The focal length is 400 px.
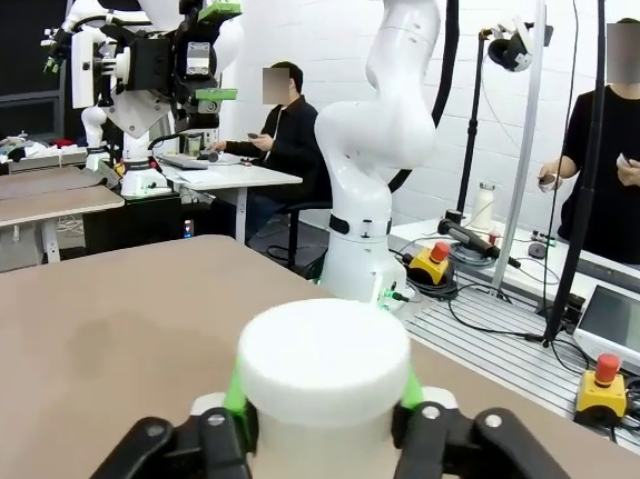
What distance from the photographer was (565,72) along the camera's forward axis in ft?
6.239

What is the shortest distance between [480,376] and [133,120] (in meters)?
0.461

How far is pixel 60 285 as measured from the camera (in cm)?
48.5

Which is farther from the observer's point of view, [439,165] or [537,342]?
[439,165]

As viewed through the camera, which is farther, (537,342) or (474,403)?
(537,342)

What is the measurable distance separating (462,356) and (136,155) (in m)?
1.438

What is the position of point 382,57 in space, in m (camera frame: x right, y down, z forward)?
(0.107, -0.316, 0.642)

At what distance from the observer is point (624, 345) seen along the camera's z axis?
585mm

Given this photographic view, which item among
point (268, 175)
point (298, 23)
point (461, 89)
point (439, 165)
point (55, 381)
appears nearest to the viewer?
point (55, 381)

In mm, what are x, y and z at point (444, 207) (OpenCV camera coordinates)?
(865, -228, 2705)

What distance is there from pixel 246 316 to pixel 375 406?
379mm

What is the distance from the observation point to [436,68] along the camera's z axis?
2626mm

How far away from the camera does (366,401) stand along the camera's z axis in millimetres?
100

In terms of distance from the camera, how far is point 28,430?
0.236 m

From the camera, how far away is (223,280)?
55.3 cm

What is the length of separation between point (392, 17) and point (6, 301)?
2.497 feet

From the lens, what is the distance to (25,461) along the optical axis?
20.6 centimetres

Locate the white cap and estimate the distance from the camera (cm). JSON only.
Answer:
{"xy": [324, 366], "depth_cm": 10.7}
